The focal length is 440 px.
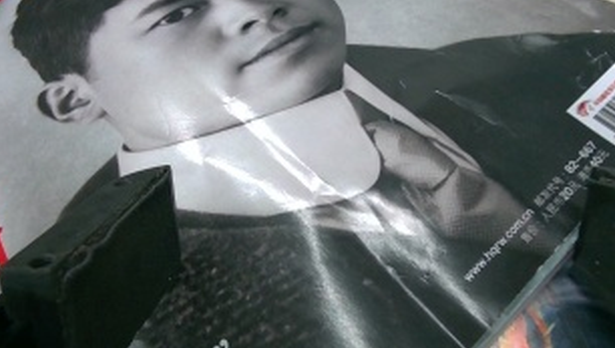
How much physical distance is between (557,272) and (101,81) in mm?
139

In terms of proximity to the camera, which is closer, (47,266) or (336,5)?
(47,266)

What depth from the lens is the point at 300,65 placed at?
0.131 meters

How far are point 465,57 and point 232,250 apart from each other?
85mm

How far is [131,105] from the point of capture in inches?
5.24

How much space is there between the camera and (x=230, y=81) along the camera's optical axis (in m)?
0.130

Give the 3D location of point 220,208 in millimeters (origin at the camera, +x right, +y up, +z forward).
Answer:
(-20, -8, 104)

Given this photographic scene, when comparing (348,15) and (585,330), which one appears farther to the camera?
(348,15)

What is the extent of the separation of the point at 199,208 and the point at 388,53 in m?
0.072

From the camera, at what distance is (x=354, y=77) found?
0.411 ft

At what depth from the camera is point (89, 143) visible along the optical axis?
5.18 inches

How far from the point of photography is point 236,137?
4.60 inches

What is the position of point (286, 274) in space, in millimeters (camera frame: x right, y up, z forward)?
(-4, -21, 94)

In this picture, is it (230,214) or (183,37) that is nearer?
(230,214)

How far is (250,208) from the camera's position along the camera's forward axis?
0.338ft

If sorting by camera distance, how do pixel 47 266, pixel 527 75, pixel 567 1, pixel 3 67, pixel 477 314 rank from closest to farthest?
pixel 47 266
pixel 477 314
pixel 527 75
pixel 567 1
pixel 3 67

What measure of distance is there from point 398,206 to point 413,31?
0.067 m

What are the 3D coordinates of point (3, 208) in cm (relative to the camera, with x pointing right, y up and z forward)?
(-8.4, -0.9, 12.6)

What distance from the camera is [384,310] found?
0.087 meters

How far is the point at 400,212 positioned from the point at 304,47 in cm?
6.6

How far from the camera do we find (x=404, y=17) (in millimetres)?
142

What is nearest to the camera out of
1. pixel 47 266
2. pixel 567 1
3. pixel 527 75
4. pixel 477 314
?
pixel 47 266
